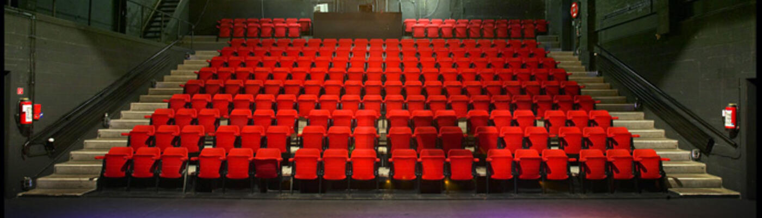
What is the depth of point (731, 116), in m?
4.11
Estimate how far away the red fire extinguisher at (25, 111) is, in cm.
407.0
